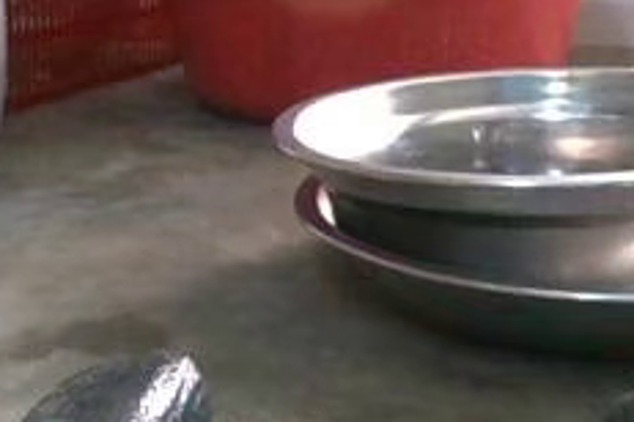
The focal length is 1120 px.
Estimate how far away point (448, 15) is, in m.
0.533
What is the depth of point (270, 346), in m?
0.305
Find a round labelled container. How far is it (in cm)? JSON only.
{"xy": [336, 6], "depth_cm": 52.7}
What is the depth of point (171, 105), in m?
0.653
